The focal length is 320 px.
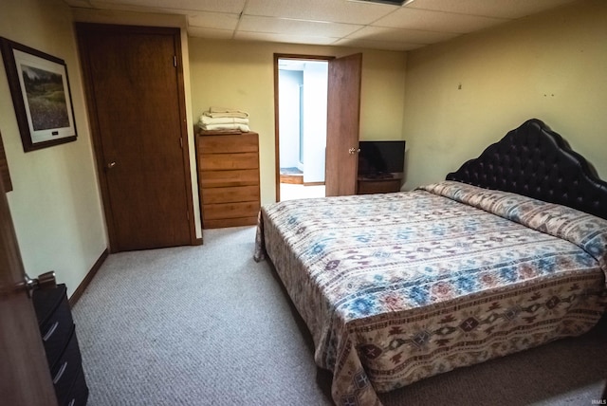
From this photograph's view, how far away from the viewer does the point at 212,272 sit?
2.84 metres

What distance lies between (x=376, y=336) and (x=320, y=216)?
4.00 feet

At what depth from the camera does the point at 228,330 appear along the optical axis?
6.80 ft

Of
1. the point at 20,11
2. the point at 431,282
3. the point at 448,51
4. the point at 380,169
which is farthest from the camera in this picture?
the point at 380,169

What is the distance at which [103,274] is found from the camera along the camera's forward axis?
9.21 feet

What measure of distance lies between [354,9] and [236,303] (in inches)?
98.4

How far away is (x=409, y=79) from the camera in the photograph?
4367 millimetres

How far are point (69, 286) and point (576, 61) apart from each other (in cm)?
407

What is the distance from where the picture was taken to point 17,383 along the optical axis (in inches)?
27.3

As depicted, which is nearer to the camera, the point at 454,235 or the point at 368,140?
the point at 454,235

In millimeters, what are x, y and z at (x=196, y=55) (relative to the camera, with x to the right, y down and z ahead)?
(-1229, -1699, 3729)

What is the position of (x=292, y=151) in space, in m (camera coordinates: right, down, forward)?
(-0.25, -1.19, 7.43)

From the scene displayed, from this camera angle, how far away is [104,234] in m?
3.16

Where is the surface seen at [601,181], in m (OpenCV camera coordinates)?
(2.09, -0.15, 2.27)

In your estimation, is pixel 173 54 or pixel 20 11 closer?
pixel 20 11

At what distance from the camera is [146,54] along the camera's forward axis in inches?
114

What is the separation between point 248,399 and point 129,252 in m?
2.29

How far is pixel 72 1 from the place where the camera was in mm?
2533

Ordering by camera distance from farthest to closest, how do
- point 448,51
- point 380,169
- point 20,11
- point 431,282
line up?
point 380,169 → point 448,51 → point 20,11 → point 431,282

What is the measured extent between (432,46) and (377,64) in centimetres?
71

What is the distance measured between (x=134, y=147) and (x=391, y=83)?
3.30 metres

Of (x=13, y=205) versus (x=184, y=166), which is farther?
(x=184, y=166)

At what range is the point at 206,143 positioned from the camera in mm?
3619
